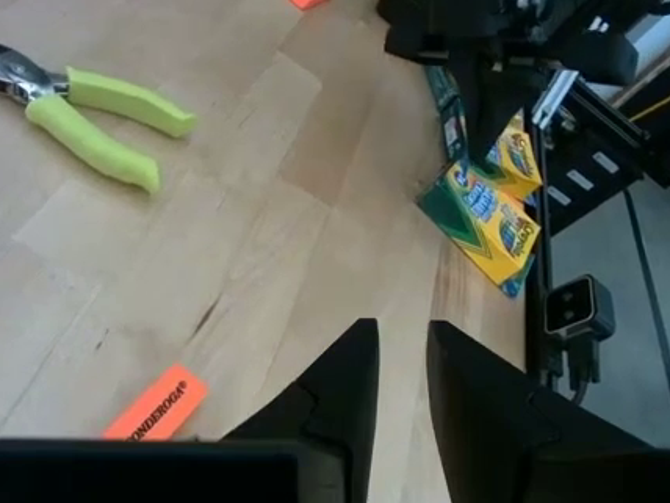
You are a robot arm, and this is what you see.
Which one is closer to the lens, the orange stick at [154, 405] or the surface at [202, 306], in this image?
The orange stick at [154, 405], I think.
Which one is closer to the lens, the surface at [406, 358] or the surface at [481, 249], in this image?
The surface at [406, 358], I think.
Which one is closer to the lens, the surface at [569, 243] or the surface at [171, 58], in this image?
The surface at [171, 58], I think.
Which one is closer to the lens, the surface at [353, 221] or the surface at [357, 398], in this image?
The surface at [357, 398], I think.
